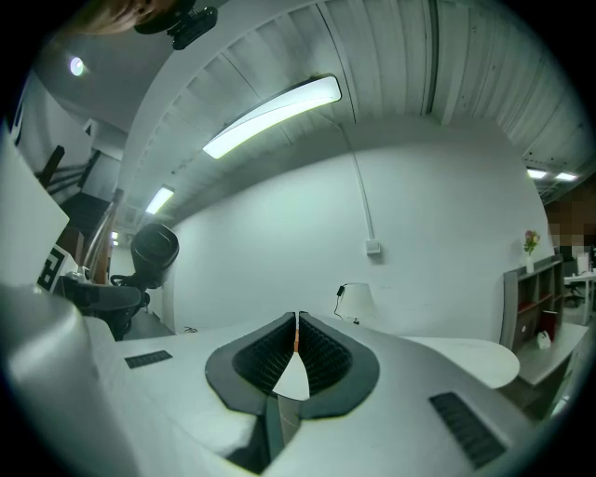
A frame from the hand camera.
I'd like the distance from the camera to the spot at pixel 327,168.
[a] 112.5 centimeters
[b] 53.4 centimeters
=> [a] 112.5 centimeters
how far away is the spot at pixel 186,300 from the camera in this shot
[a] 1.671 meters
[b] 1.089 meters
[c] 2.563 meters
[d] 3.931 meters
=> [a] 1.671 meters
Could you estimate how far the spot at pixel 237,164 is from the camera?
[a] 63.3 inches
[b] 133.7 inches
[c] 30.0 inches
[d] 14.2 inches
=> [a] 63.3 inches
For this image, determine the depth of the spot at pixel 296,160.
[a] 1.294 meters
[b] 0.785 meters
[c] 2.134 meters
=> [a] 1.294 meters
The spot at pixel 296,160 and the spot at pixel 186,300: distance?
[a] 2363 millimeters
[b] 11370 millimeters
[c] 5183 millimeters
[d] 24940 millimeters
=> [a] 2363 millimeters
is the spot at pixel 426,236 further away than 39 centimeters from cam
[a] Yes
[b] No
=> [a] Yes
